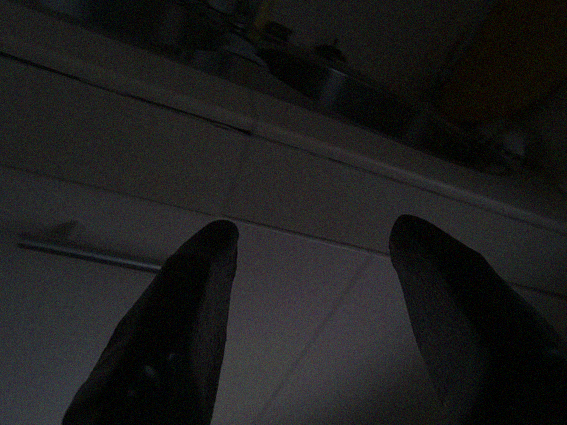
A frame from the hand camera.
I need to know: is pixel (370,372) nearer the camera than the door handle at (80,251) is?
no

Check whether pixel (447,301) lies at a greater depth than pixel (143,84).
no

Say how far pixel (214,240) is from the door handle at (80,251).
208 mm

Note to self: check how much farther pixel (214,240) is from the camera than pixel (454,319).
21 mm

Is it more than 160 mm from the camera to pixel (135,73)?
yes

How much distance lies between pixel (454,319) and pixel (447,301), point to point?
4 mm

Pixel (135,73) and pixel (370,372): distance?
429 mm

